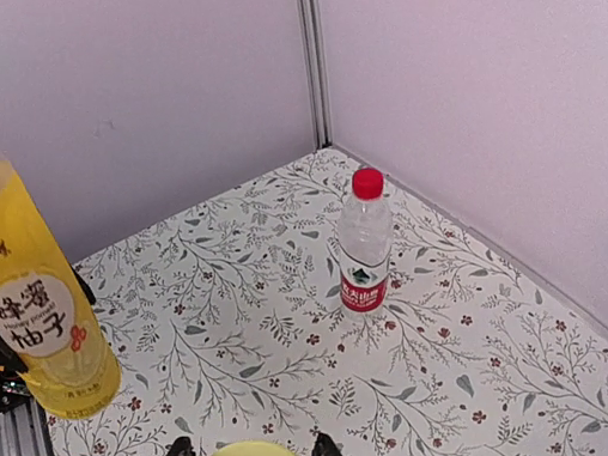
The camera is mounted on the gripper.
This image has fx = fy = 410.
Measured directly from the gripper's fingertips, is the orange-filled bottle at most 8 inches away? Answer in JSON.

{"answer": true}

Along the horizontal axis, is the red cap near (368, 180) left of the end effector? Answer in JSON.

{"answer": false}

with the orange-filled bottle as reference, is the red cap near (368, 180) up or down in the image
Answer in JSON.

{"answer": "up"}

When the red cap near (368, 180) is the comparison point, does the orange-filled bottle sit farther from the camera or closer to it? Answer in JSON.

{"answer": "closer"}

